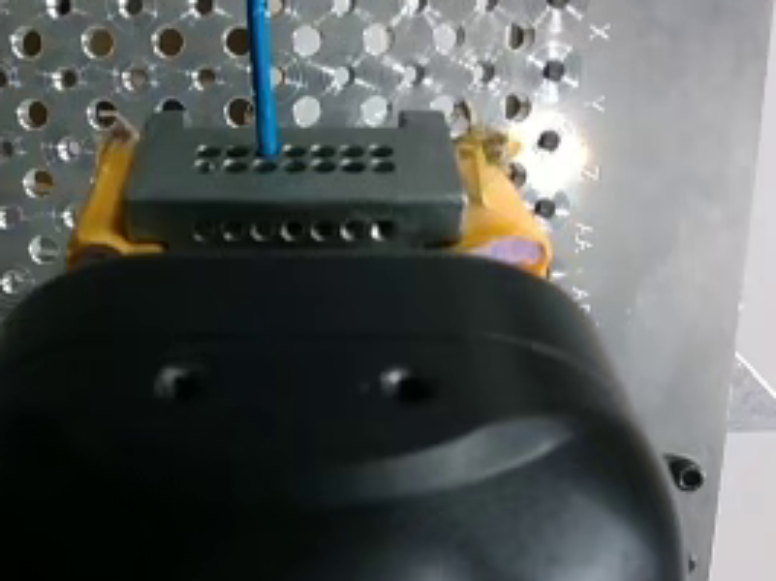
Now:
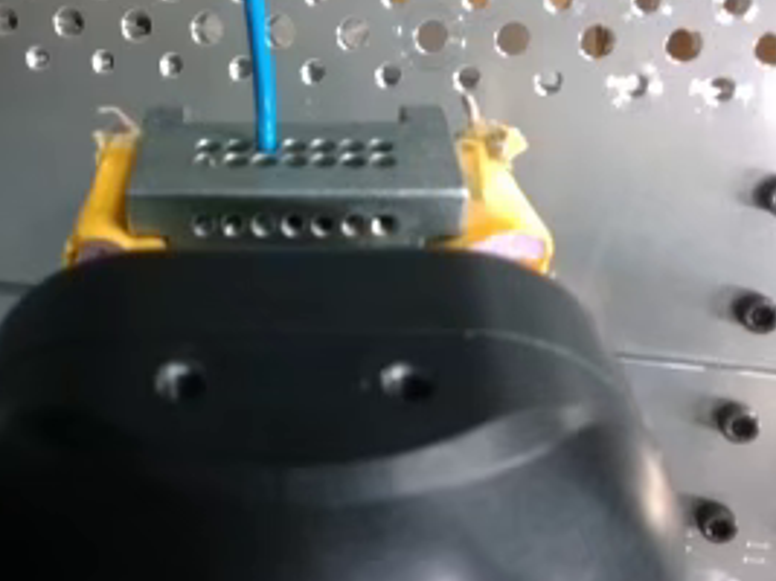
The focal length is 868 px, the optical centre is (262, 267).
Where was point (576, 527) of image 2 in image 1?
on the gripper
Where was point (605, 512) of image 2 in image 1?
on the gripper
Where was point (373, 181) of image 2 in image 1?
moved
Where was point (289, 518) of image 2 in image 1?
on the gripper
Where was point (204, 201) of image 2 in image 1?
moved
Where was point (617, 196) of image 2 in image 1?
out of view
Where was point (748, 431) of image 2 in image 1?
out of view
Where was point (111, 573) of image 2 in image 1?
on the gripper
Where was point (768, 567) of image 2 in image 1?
out of view
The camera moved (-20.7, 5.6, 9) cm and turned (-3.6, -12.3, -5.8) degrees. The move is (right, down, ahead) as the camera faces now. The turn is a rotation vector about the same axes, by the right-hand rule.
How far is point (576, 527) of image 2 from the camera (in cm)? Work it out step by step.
Match in image 1: it moves with the camera, so can't triangulate
Depth ≈ 7.3 cm
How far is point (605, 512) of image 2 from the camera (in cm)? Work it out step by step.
Match in image 1: it moves with the camera, so can't triangulate
Depth ≈ 7.5 cm
